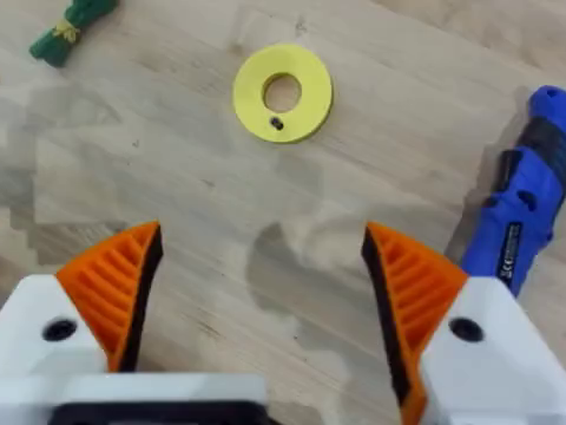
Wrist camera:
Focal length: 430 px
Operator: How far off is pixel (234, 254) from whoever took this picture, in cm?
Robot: Relative to the camera, pixel (234, 254) sits at a depth of 41.3 cm.
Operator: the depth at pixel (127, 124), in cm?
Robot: Along the camera's viewing axis, pixel (127, 124) is 42.1 cm out.
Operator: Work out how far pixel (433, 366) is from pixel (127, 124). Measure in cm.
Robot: Straight-line distance, pixel (433, 366) to pixel (127, 124): 37.2 cm.
